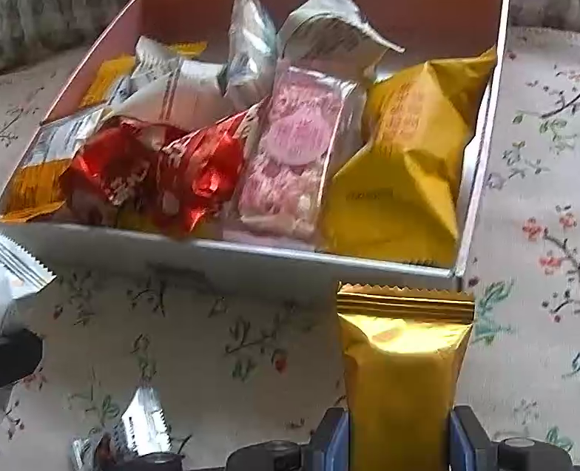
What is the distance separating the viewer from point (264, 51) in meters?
0.279

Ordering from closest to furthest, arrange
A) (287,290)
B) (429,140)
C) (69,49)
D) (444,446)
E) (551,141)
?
(444,446) → (429,140) → (287,290) → (551,141) → (69,49)

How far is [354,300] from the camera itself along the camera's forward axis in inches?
5.85

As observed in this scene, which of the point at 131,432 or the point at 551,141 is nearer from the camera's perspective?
the point at 131,432

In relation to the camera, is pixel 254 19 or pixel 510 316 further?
pixel 254 19

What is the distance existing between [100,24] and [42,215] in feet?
0.712

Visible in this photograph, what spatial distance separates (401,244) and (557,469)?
4.96 inches

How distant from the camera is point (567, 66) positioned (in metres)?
0.283

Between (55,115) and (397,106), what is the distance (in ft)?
0.684

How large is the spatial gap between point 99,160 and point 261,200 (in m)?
0.080

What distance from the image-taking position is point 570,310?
208 millimetres

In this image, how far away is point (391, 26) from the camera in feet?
1.026

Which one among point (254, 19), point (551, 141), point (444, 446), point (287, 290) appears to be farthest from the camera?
point (254, 19)

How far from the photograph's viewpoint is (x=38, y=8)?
399 millimetres

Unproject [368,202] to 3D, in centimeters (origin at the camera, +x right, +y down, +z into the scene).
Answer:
(3.0, -1.3, 21.0)

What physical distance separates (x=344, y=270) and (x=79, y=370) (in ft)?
0.498

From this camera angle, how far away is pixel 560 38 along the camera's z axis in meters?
0.293

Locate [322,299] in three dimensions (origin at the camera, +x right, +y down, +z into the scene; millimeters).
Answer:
(14, 27, 228)

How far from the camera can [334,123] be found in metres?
0.235

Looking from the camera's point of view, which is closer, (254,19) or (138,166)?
(138,166)

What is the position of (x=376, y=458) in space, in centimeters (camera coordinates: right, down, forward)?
(2.0, 5.4, 12.4)

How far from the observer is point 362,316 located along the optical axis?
0.147 meters

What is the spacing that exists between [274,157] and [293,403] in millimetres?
101
